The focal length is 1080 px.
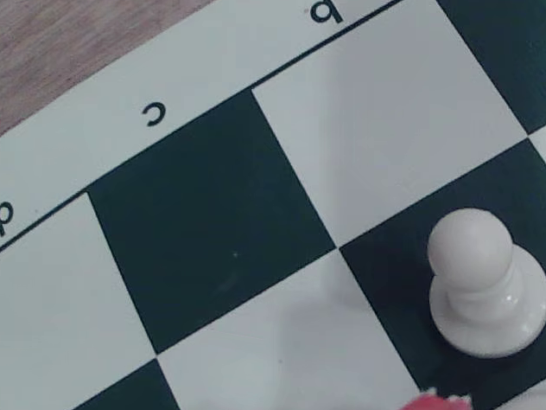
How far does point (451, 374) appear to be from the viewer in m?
0.17

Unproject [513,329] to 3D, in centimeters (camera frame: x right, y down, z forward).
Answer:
(3.7, 1.9, 16.1)

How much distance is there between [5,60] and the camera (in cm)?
22.2

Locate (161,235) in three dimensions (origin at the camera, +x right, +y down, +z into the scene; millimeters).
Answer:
(-21, 5, 193)

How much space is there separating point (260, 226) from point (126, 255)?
27 millimetres

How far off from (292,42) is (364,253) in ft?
0.15

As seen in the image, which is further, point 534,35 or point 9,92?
point 9,92

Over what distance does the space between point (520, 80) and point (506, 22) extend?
0.01 meters

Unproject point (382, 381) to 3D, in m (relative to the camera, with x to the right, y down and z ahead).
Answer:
(0.017, 0.029, 0.170)

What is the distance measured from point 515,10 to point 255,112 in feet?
0.17

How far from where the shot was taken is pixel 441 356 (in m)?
0.17

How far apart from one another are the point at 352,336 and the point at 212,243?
3.1cm

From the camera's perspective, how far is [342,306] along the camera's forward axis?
0.580 feet

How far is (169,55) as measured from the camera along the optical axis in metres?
0.21

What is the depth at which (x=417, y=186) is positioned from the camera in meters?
0.18

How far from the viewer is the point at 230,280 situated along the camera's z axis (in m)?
0.18

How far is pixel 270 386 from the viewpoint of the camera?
17.6cm

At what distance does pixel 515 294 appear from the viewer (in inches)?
6.19
